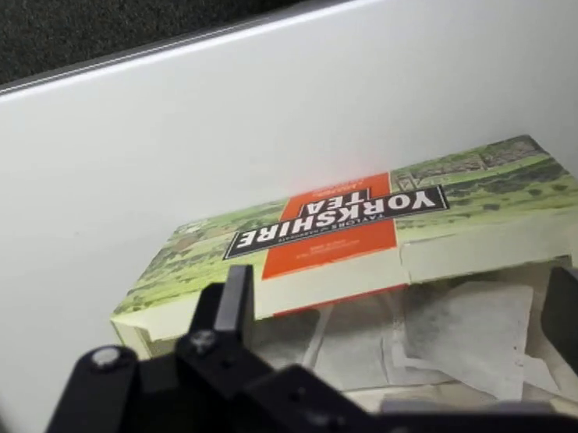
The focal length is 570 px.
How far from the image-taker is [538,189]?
272 mm

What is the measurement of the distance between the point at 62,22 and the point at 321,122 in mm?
1190

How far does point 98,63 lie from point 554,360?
1.087 feet

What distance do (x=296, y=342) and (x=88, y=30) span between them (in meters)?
1.228

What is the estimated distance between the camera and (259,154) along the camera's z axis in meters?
0.384

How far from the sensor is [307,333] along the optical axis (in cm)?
33.6

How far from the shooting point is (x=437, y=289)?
1.044 feet

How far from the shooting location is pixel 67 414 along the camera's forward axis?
9.5 cm

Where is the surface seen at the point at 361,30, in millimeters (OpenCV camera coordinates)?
(44, -112, 343)

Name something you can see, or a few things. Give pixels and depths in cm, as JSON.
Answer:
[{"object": "open rectangular cardboard box", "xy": [339, 228], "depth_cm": 30.3}]

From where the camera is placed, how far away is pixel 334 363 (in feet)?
1.126

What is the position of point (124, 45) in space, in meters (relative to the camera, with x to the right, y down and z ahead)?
(-0.388, -0.404, 1.356)

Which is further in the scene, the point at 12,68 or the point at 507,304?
the point at 12,68

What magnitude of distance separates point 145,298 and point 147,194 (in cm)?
11.9

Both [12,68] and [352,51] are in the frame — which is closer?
[352,51]

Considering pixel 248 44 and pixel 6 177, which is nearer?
pixel 248 44

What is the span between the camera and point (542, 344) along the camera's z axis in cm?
29.0

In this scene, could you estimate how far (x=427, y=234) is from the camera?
262 mm
